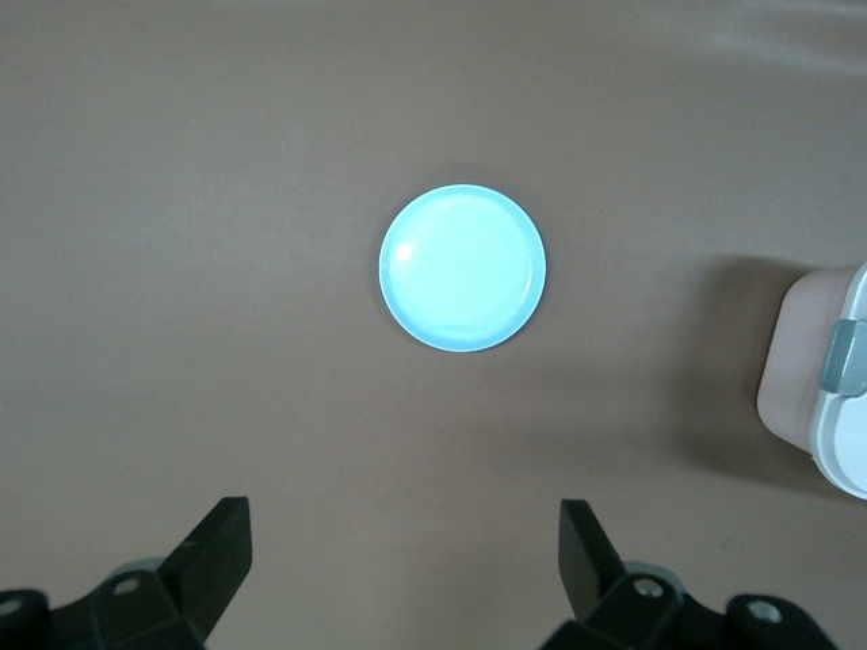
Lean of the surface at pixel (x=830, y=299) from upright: 10 deg
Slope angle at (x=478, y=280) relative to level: 1 deg
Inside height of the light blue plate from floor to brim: 1 cm
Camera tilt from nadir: 3 deg
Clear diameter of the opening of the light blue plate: 17 cm
